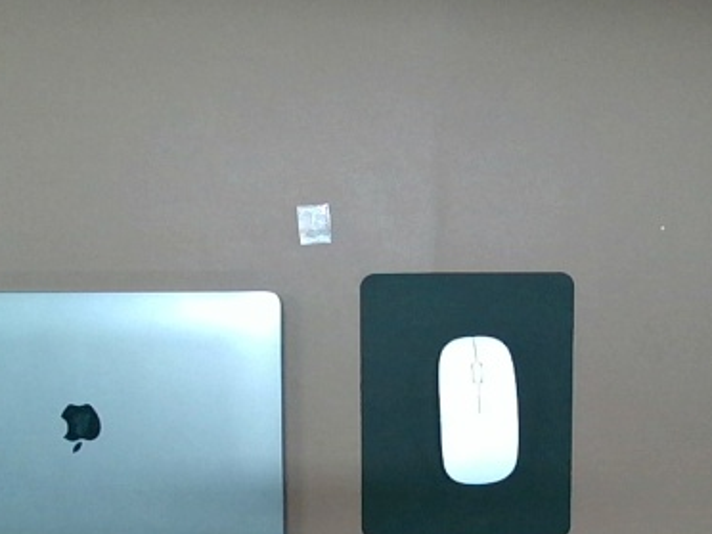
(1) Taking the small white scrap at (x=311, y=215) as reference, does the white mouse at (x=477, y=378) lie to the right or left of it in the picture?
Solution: Right.
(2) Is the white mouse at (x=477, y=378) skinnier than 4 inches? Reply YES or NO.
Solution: YES.
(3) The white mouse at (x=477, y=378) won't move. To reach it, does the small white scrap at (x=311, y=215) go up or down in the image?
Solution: Down.
